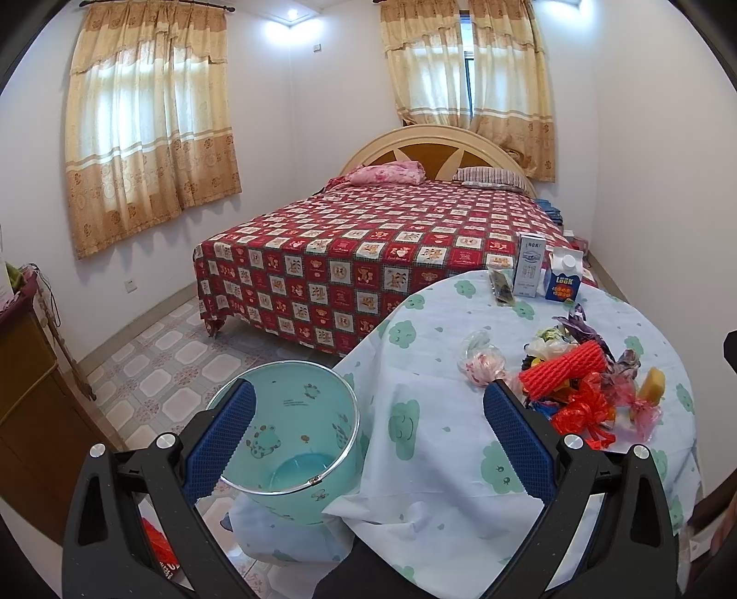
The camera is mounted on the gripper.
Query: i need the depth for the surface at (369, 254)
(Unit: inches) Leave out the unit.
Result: 33.4
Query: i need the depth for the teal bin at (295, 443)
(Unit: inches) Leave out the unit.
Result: 19.0
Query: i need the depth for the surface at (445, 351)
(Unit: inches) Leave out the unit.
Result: 16.0
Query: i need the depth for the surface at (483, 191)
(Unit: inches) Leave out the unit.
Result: 74.1
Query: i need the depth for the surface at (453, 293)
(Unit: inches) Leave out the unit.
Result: 21.7
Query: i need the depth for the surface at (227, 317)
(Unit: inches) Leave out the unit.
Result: 66.9
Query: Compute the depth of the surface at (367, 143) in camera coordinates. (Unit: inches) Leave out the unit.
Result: 100.6
